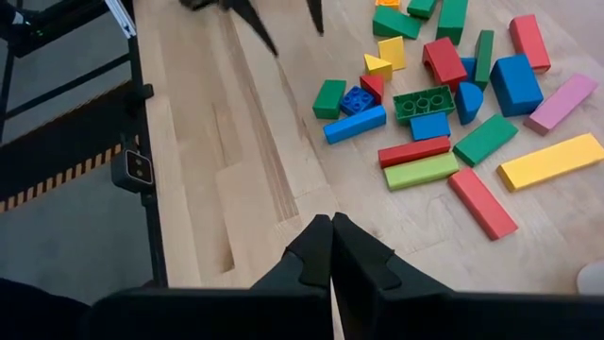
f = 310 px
(1) Tell me the width of the green block at [494, 133] in the real world. Report lengths in millimetres. Number only.
Solution: 31
(2) Where along the depth axis is the green block at [494, 133], counting from the camera (millimetres)? Number only.
Solution: 327
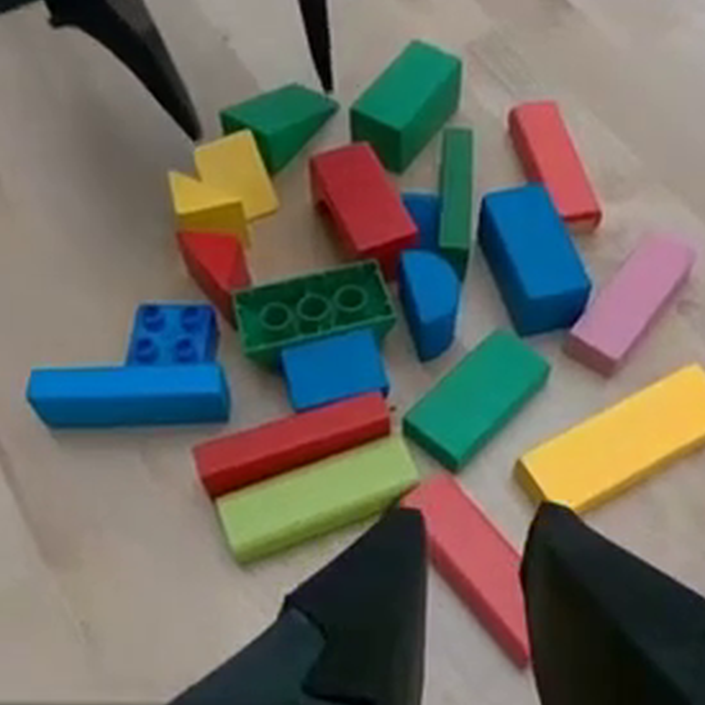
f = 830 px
(3) Where along the depth axis is the green block at [493, 383], counting from the camera (millimetres)? Number only.
Solution: 343
